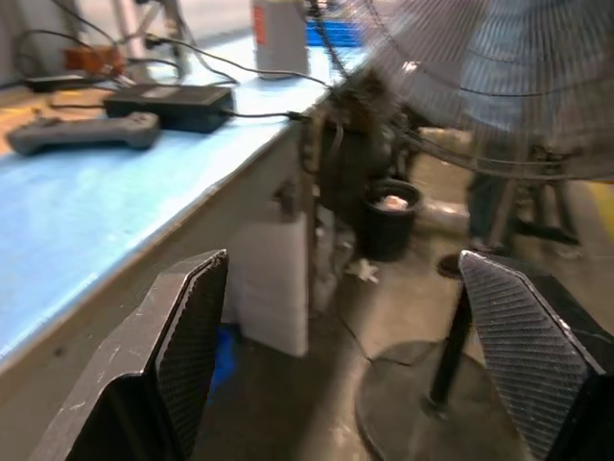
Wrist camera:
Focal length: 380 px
- depth to pixel (345, 390): 1.030m.
- pixel (548, 40) or pixel (448, 91) farther away: Pixel (448, 91).
- pixel (183, 332) depth: 0.072m.
- pixel (575, 420) z distance from camera: 0.064m.
